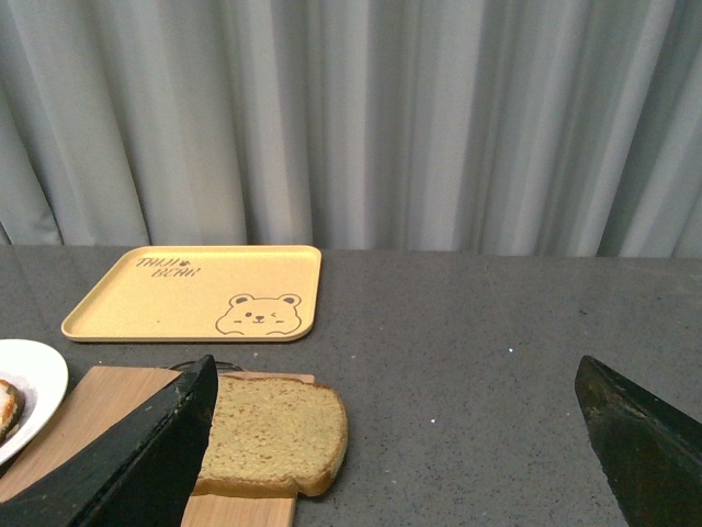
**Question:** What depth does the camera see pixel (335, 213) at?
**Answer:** 0.74 meters.

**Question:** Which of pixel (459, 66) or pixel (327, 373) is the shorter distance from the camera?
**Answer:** Pixel (327, 373).

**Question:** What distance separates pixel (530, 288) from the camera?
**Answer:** 0.62 meters.

